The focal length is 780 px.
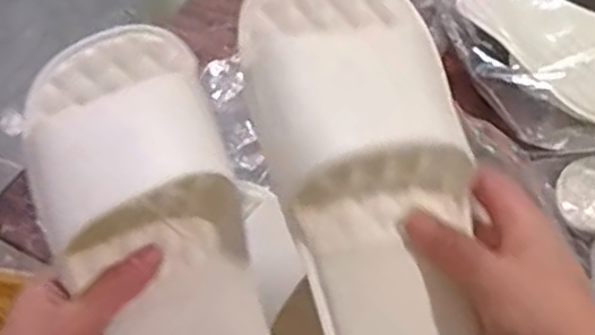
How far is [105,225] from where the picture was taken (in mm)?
428

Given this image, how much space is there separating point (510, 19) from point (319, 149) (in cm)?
34.3

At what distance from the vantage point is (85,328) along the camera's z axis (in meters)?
0.402

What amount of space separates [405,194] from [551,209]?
19.8 centimetres

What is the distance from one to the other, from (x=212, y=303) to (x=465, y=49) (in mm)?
331

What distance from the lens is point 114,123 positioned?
1.405ft

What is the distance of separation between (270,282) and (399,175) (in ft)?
0.392

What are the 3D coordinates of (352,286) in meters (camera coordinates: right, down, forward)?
(0.029, 0.062, 0.403)

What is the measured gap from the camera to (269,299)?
0.481 meters

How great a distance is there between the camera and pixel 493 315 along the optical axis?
1.198ft

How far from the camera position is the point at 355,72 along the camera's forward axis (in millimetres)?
372

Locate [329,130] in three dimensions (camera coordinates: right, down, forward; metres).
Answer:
(0.015, -0.017, 0.358)

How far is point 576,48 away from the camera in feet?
1.943

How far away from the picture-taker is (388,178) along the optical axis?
40.6cm

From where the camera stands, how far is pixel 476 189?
40.5cm

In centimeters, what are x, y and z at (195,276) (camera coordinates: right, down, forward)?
(-5.4, 5.8, 42.2)

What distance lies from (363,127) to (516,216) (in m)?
0.093

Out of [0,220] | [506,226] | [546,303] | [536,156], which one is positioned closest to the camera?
[546,303]

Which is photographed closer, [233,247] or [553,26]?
[233,247]

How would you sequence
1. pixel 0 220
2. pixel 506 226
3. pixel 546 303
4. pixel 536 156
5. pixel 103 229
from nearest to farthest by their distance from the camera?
pixel 546 303 → pixel 506 226 → pixel 103 229 → pixel 536 156 → pixel 0 220

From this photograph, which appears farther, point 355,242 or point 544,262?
point 355,242

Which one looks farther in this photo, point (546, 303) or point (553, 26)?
point (553, 26)

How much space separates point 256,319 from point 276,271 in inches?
2.44
